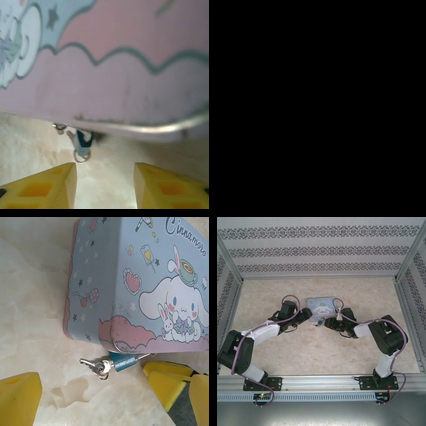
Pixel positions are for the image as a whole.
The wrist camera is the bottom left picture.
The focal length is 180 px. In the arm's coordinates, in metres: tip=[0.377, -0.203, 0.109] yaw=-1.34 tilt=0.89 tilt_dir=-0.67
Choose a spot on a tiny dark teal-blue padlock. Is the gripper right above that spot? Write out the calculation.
Tiny dark teal-blue padlock: at (123, 363)
Where the gripper would land: (42, 358)
Error right in the picture: about 0.085 m
Error up in the picture: about -0.014 m
Picture right, in the arm's axes = (cos(yaw), sin(yaw)) = (cos(-1.34), sin(-1.34)) = (0.229, -0.973)
Picture up, in the arm's axes = (-sin(yaw), cos(yaw)) = (0.973, 0.229)
Move = error right * picture right + error up * picture up = 0.085 * (0.229, -0.973) + (-0.014) * (0.973, 0.229) = (0.006, -0.086) m
Target = tip + move = (0.377, -0.203) + (0.006, -0.086) = (0.383, -0.289) m
Distance to move = sqrt(0.006^2 + (-0.086)^2) = 0.086 m
Lined up (within 0.02 m)? 0.086 >= 0.02, so no
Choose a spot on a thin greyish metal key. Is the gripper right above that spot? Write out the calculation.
Thin greyish metal key: at (87, 362)
Where the gripper would land: (42, 358)
Error right in the picture: about 0.047 m
Error up in the picture: about -0.011 m
Picture right, in the arm's axes = (cos(yaw), sin(yaw)) = (cos(-1.34), sin(-1.34)) = (0.229, -0.973)
Picture up, in the arm's axes = (-sin(yaw), cos(yaw)) = (0.973, 0.229)
Move = error right * picture right + error up * picture up = 0.047 * (0.229, -0.973) + (-0.011) * (0.973, 0.229) = (0.000, -0.048) m
Target = tip + move = (0.377, -0.203) + (0.000, -0.048) = (0.377, -0.251) m
Distance to move = sqrt(0.000^2 + (-0.048)^2) = 0.048 m
Lined up (within 0.02 m)? 0.048 >= 0.02, so no
